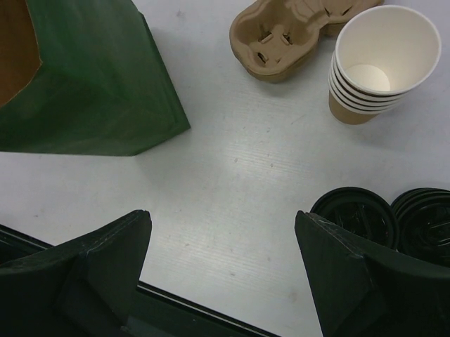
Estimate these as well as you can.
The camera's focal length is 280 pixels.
Looking at the picture, would you say the bag at (86,88) is left or right of the lid at (355,208)?
Options: left | right

left

Should the lid at (355,208) go down or up in the frame in order to reach the bag at (86,88)?
Options: up | down

up

